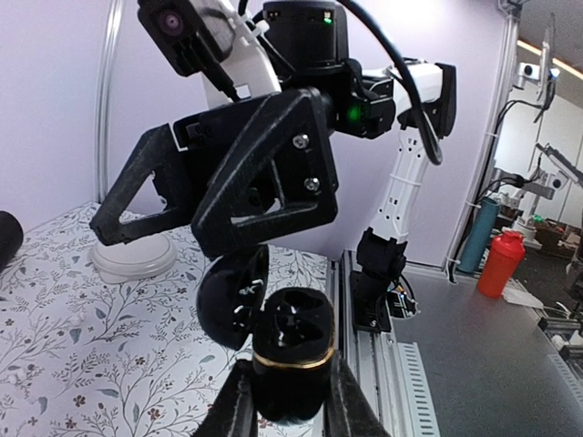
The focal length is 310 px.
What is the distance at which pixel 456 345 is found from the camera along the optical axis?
1.571 ft

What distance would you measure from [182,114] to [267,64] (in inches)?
25.63

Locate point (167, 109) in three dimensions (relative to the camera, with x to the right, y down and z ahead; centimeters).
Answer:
(-31.8, -27.3, 73.8)

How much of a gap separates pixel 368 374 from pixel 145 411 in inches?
12.11

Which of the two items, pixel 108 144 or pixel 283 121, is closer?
pixel 283 121

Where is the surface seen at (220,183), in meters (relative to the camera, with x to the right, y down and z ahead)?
(-0.024, -0.011, 0.107)

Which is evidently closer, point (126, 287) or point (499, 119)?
point (126, 287)

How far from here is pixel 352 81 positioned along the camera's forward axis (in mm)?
242

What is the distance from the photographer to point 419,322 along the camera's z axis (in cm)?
53.7

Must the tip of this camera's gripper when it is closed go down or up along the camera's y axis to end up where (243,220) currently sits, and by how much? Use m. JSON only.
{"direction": "up", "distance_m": 0.049}

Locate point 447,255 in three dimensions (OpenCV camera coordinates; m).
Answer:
(0.425, 0.110, 0.754)

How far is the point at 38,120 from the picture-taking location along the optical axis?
1.764 ft

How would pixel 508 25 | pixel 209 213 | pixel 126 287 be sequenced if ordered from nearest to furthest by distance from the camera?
pixel 209 213 → pixel 126 287 → pixel 508 25

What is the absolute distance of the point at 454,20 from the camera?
1.856 ft

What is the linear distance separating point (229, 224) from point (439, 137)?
1.499ft

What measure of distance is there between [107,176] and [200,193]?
0.803 metres

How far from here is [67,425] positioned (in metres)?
0.229

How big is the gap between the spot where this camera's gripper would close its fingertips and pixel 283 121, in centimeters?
9.4

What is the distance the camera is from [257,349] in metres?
0.071

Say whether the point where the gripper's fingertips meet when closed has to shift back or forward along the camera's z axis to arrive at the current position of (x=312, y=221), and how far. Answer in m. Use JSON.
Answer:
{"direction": "forward", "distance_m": 0.048}

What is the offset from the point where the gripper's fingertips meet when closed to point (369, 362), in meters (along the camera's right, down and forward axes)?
(0.123, 0.176, 0.334)

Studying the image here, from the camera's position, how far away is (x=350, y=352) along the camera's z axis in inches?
17.62

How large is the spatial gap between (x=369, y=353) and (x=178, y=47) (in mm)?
473

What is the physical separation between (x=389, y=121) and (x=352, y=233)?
1.736 ft

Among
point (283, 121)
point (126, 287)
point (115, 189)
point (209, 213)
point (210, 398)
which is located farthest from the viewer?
point (126, 287)

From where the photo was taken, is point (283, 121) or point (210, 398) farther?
point (210, 398)

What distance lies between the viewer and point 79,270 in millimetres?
498
